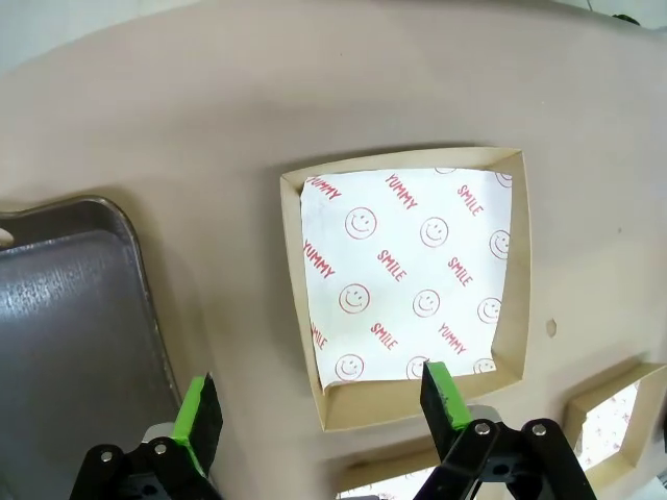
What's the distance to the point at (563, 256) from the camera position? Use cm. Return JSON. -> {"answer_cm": 23.5}
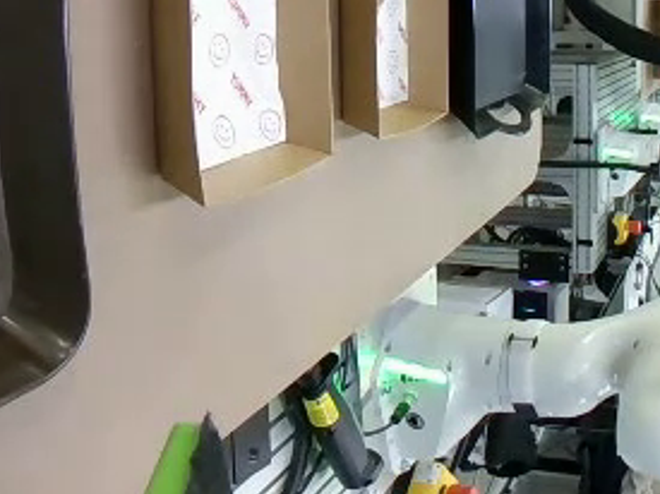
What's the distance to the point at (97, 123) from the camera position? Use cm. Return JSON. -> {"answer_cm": 38.2}
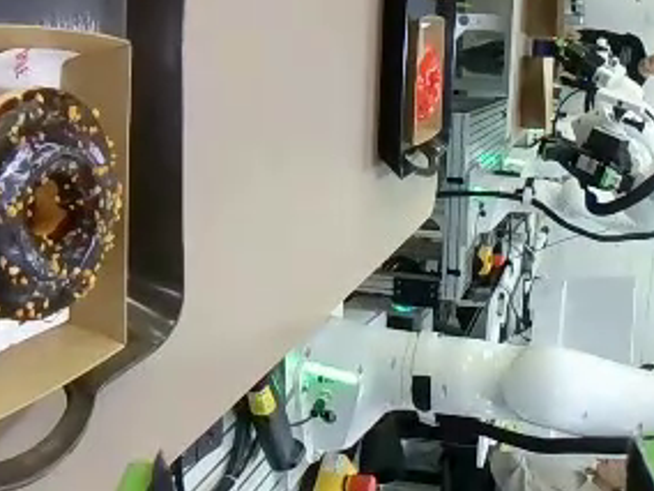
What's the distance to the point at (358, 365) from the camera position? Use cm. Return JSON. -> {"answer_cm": 113.7}
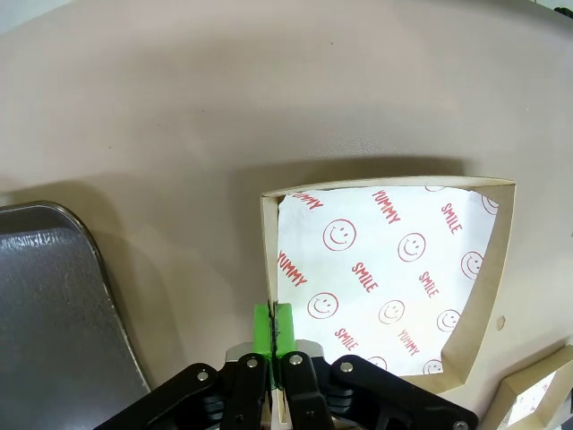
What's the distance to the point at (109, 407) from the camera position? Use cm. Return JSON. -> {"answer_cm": 19.3}
